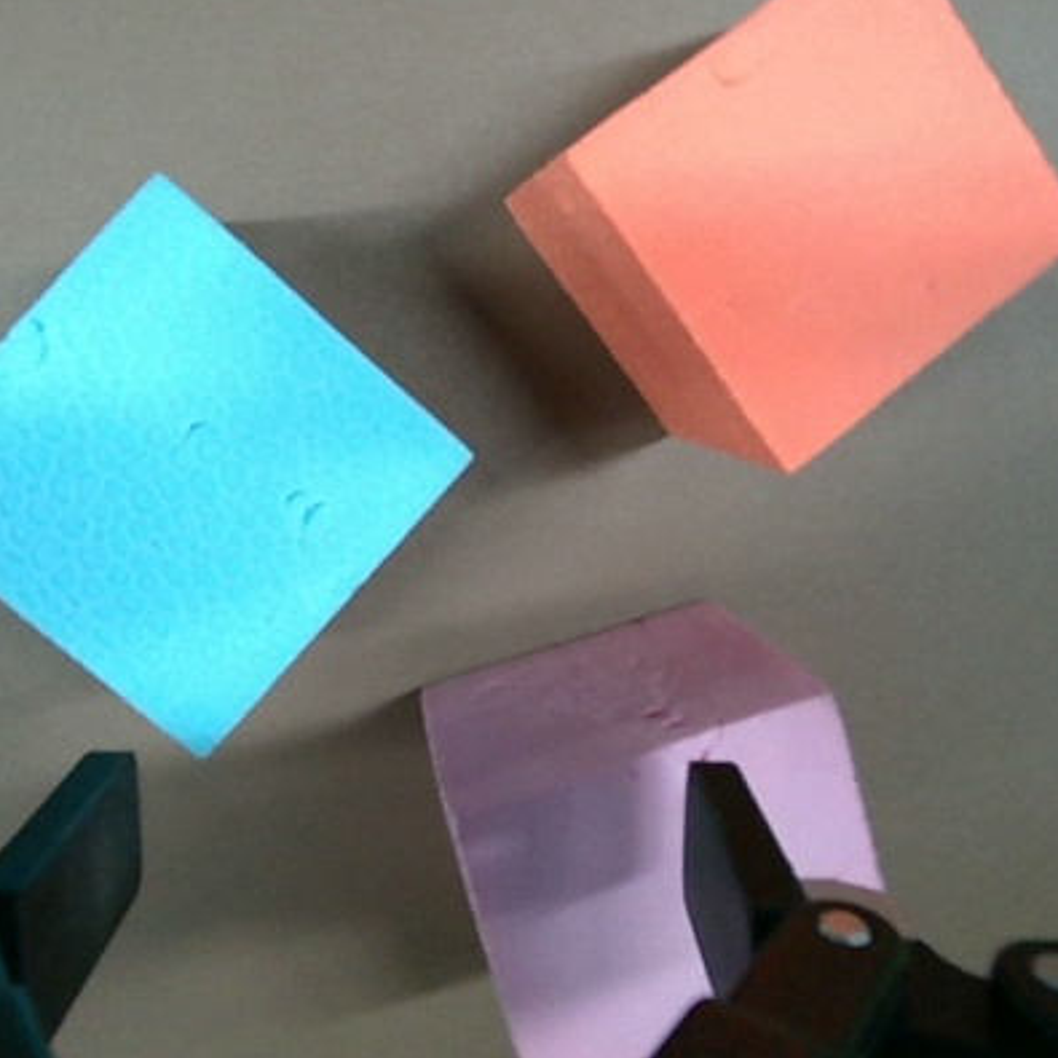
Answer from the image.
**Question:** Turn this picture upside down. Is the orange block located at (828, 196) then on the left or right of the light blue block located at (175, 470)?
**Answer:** left

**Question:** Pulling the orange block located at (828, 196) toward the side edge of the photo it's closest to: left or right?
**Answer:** right

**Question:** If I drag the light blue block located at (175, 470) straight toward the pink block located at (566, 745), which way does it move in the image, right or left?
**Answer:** right

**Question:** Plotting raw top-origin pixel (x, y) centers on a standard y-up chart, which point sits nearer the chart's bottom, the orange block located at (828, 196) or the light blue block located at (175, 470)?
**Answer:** the orange block

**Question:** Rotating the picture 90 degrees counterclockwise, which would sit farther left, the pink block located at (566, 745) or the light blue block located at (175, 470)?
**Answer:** the light blue block

